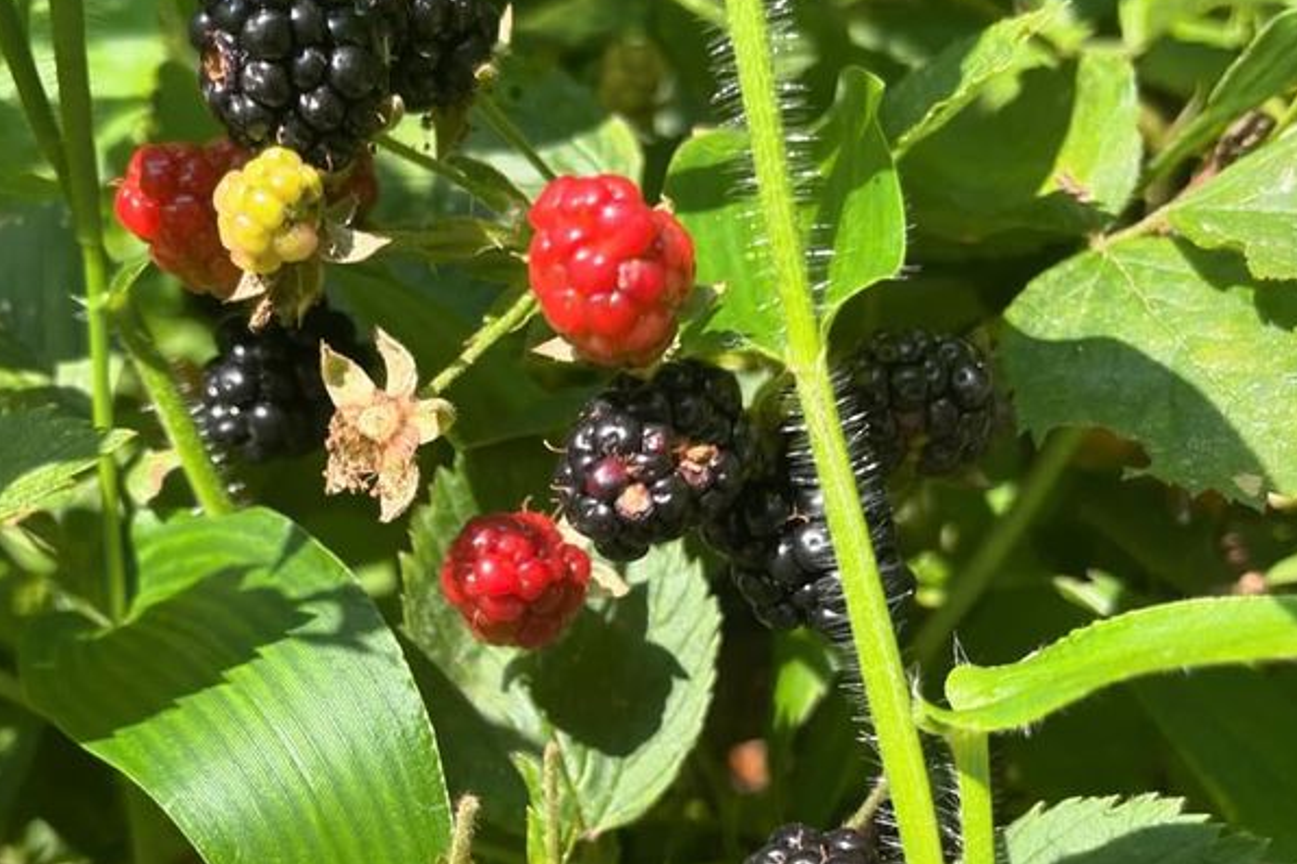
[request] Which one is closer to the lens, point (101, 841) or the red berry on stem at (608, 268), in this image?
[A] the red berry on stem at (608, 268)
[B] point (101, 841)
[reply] A
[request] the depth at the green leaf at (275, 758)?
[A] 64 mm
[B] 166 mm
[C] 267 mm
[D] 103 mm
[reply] C
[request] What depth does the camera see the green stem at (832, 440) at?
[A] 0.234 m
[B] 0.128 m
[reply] A
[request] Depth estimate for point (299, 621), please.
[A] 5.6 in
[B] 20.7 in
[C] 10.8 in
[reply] C
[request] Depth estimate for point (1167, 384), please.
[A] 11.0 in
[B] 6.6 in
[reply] A
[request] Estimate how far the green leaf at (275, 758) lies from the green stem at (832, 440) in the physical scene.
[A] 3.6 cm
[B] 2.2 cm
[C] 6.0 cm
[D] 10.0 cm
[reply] C
